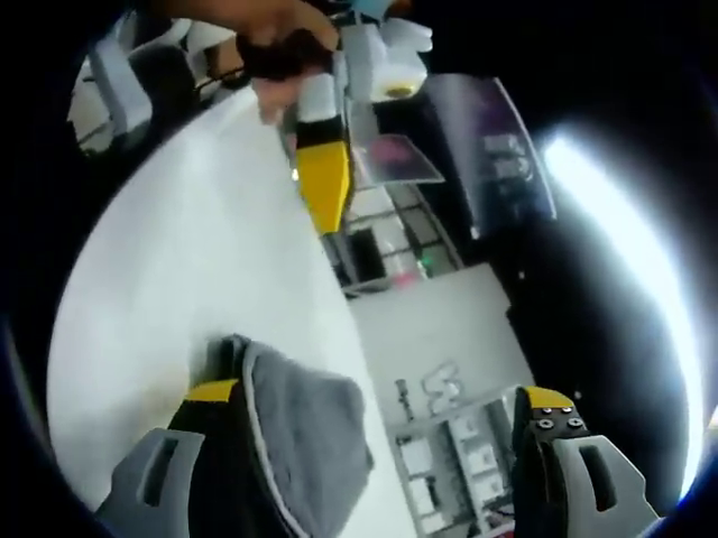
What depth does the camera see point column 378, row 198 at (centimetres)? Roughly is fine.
The estimated depth of point column 378, row 198 from the camera is 498 cm.
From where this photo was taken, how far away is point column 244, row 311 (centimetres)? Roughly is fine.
The range from the camera to point column 244, row 311 is 18 cm.
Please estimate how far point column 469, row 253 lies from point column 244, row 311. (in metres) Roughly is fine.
The actual distance between point column 469, row 253 and point column 244, row 311 is close to 3.95 m.
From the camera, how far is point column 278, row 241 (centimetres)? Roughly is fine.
In camera coordinates, point column 278, row 241 has a depth of 32 cm.
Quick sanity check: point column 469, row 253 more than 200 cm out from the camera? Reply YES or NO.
YES
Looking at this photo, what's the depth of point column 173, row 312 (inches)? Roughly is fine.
Looking through the camera, point column 173, row 312 is about 4 in away.
